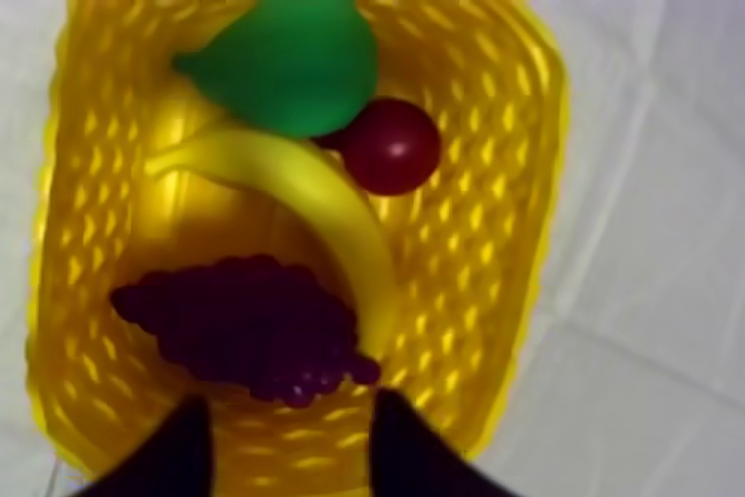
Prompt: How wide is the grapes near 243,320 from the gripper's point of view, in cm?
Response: approx. 6.0 cm

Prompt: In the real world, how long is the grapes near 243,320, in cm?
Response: approx. 12.0 cm

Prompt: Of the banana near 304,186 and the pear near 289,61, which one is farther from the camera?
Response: the banana

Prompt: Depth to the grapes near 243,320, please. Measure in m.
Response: approx. 0.242 m

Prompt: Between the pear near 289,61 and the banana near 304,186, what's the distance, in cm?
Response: approx. 5.6 cm

